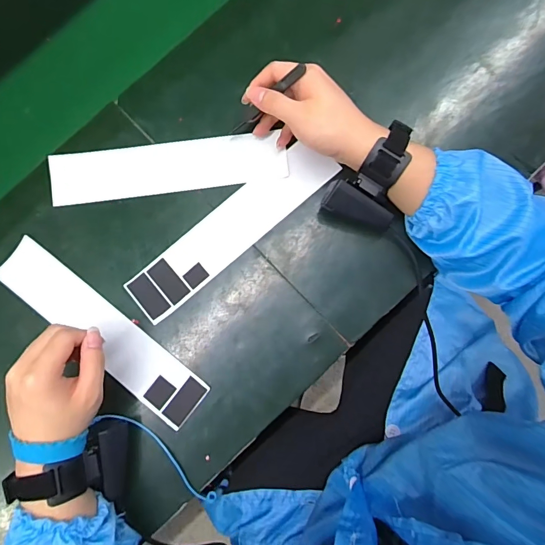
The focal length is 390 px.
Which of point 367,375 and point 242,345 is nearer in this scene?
point 242,345

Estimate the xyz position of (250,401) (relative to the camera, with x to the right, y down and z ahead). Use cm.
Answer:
(-2.3, 13.7, 41.2)

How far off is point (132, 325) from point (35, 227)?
0.16 meters

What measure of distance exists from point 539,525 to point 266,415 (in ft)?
0.79

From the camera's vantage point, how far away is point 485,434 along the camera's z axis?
339mm

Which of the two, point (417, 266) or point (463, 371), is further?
point (463, 371)

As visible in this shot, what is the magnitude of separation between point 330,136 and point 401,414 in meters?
0.38

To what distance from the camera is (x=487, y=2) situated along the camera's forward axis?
445 mm

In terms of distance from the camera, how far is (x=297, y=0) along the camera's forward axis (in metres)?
0.46

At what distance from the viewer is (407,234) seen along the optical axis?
0.41 m

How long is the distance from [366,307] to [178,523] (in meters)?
0.97

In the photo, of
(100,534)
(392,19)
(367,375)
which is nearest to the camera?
(100,534)

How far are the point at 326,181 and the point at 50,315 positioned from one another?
33.8 cm

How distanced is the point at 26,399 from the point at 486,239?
0.42 meters

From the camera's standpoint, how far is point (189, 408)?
408 mm

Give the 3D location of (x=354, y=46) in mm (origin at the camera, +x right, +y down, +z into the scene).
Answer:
(96, -264, 450)

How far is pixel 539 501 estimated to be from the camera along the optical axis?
0.25 meters

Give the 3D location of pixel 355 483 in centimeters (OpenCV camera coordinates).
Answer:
(9.1, 23.0, 42.1)

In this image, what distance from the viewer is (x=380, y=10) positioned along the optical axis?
0.45 m

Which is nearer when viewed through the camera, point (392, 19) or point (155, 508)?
point (155, 508)

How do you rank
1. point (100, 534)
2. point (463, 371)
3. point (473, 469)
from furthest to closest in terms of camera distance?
point (463, 371)
point (100, 534)
point (473, 469)

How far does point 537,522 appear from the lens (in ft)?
0.82

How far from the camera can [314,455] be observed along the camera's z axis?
1.998ft
